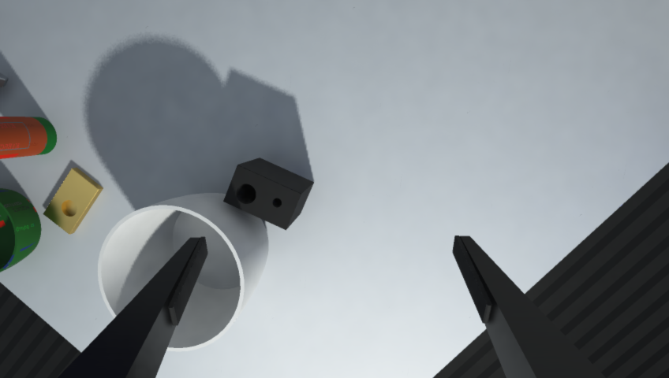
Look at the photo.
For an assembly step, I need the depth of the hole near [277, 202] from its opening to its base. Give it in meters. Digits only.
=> 0.018
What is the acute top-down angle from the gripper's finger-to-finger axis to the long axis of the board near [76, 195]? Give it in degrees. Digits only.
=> 52
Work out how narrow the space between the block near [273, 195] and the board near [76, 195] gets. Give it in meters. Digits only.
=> 0.173
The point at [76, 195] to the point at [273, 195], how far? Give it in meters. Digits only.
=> 0.260
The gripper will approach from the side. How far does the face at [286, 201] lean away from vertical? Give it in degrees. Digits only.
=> 90
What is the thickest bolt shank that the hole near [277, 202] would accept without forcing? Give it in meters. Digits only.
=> 0.009
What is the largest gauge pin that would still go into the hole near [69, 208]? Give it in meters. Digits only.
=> 0.020
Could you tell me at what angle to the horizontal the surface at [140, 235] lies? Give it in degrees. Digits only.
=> 86
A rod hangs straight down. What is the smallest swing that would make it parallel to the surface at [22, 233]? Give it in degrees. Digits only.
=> 3
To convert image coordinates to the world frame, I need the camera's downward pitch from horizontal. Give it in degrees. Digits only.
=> 79
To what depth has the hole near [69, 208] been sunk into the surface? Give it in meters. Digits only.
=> 0.007
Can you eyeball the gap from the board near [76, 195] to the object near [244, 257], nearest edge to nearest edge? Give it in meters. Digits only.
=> 0.089
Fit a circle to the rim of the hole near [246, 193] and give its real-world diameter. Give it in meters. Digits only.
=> 0.019
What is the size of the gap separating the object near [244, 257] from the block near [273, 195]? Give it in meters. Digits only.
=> 0.006
